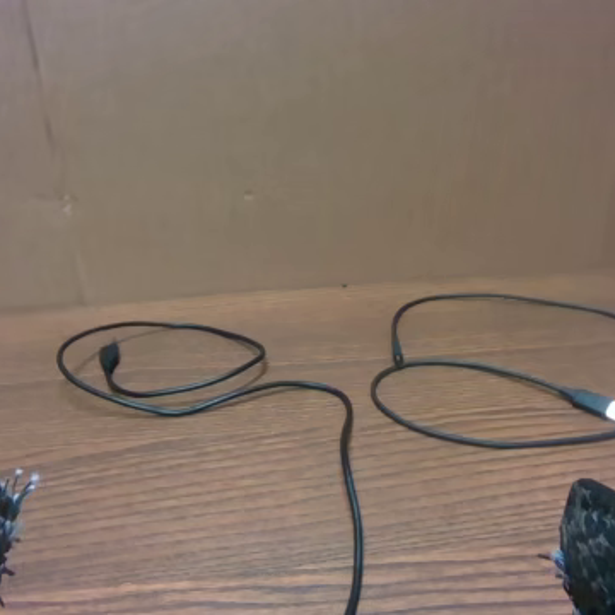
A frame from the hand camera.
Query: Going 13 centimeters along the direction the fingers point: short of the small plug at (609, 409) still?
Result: yes
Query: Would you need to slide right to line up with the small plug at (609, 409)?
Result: yes
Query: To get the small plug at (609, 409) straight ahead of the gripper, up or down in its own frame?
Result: down
